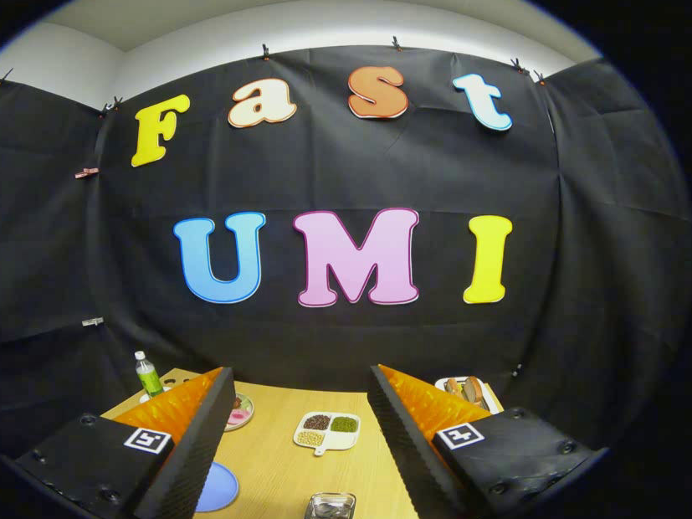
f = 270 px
[request] What is the depth separation between the wooden table at [279, 464] and the green bottle at [149, 375], the farther of the two?
[reply] The green bottle at [149, 375] is more remote from the camera than the wooden table at [279, 464] by 151 mm.
[request] What is the depth value of pixel [119, 360]?
[reply] From the viewpoint of this photo, pixel [119, 360] is 845 mm away.
[request] i need the depth for pixel [301, 375]
[reply] The photo places pixel [301, 375] at a depth of 845 mm.
